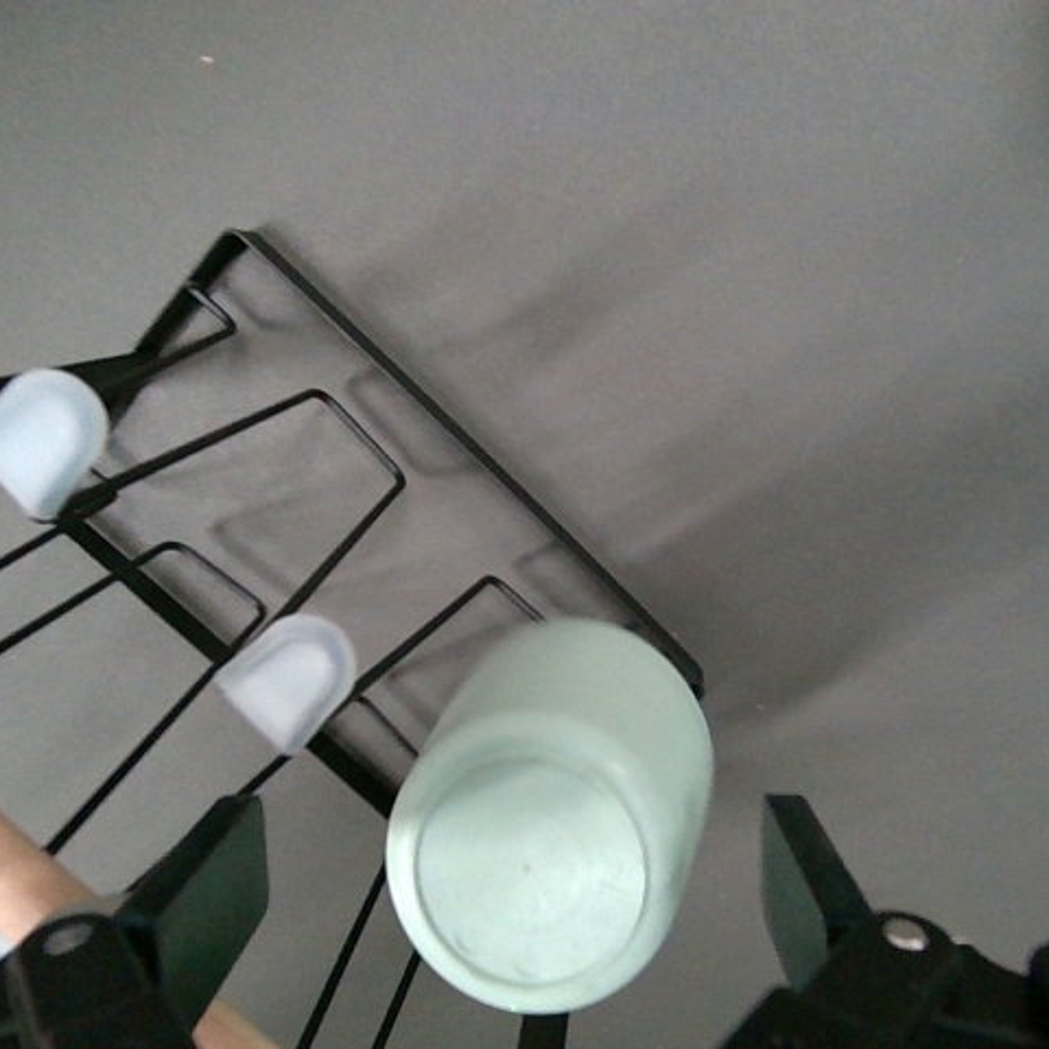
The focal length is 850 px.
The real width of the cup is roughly 6.3 centimetres.
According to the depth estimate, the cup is 17.2 centimetres from the camera.
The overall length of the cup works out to 9.9 centimetres.
